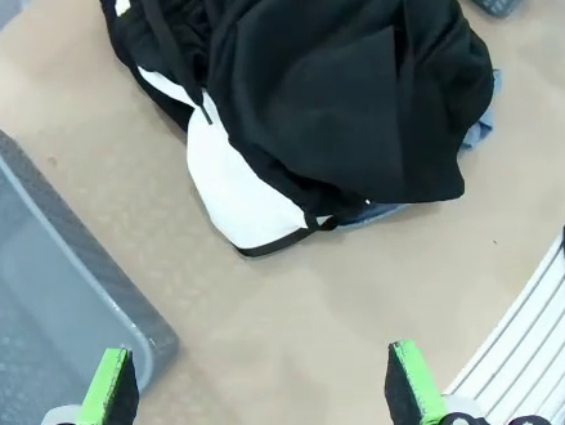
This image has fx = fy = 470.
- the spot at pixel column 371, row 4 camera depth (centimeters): 28.7
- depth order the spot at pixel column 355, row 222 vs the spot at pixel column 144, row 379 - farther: spot at pixel column 355, row 222
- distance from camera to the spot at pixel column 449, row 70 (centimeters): 29.9
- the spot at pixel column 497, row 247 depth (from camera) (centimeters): 39.6
